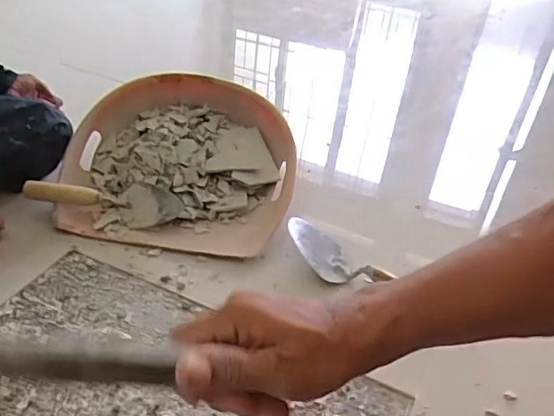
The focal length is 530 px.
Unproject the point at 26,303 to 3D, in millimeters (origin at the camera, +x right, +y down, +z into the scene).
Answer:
(-379, 144, 808)

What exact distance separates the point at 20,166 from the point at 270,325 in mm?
767

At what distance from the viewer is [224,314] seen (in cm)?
33.9

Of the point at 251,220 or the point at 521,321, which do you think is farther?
the point at 251,220

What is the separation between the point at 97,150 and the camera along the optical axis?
3.459 ft

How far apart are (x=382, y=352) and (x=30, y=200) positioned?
79.8 centimetres

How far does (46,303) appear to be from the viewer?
0.812 meters

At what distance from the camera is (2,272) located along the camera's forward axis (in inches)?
33.14

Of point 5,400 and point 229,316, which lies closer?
point 229,316

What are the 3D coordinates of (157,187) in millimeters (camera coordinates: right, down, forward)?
(-214, -37, 957)

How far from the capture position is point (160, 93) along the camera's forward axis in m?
1.115

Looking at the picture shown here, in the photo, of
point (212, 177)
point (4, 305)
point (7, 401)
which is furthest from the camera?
point (212, 177)

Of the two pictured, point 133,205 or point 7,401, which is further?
point 133,205

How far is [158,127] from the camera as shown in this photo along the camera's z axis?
1.043m

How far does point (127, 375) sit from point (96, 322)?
1.745ft

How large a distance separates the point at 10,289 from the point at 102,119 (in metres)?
0.410

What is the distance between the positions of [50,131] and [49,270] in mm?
274

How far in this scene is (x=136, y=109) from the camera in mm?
1124

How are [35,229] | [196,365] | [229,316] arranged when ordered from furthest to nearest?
[35,229]
[229,316]
[196,365]

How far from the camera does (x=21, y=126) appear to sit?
3.122 ft

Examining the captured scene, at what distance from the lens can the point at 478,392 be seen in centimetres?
74.8

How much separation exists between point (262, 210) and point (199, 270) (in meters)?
0.183

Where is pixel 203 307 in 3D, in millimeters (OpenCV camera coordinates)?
(-114, 155, 833)
